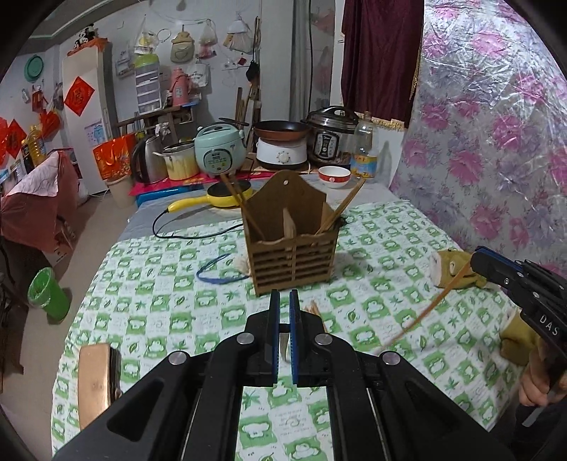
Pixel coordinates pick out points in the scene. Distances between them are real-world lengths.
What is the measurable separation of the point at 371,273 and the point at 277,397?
0.961ft

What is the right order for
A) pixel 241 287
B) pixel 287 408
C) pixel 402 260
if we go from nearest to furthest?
1. pixel 287 408
2. pixel 241 287
3. pixel 402 260

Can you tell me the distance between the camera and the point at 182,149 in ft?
2.601

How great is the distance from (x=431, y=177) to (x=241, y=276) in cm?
68.5

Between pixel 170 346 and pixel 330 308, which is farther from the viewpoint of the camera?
pixel 330 308

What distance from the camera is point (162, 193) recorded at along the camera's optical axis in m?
0.820

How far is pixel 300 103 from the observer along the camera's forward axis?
6.597 ft

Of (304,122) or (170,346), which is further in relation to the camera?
(304,122)

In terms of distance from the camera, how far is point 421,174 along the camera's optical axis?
64.5cm

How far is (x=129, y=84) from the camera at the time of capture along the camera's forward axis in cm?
139.2

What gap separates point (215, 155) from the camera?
77.5cm

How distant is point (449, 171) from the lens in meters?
0.525

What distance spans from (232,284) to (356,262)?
255 millimetres

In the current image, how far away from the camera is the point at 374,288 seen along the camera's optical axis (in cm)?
38.1

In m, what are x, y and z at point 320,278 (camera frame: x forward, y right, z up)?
(0.394, 0.065, -0.068)

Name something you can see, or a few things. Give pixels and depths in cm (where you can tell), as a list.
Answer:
- olive plush cloth (450, 266): 35.7 cm
- copper-coloured flat block (94, 383)
- slatted wooden utensil holder (294, 248): 33.4 cm

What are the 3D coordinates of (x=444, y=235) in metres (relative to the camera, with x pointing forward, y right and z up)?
(0.515, 0.471, 0.019)

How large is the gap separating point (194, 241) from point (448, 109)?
83.4 centimetres
